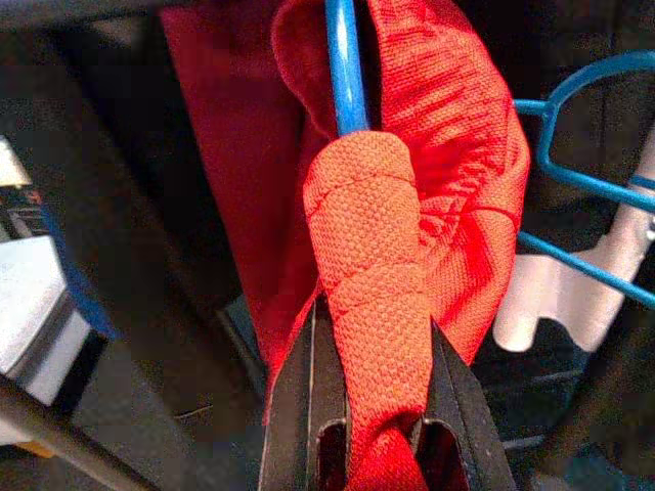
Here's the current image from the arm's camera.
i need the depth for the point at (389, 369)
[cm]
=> 6.7
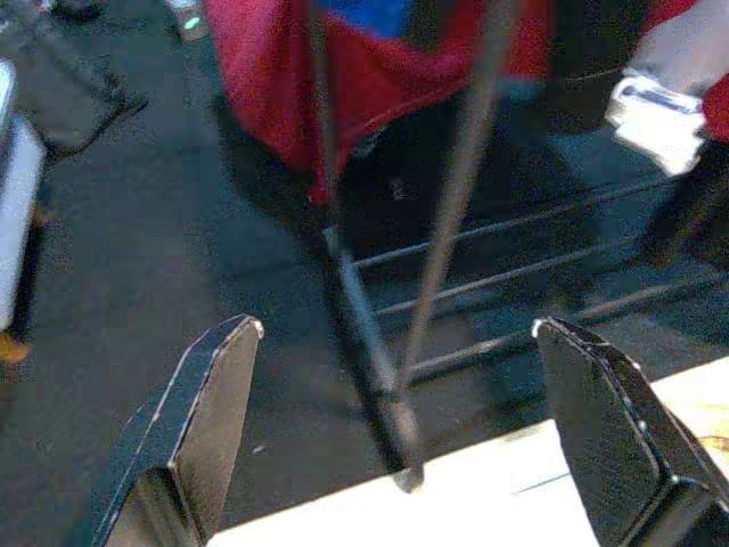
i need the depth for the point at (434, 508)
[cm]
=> 69.7
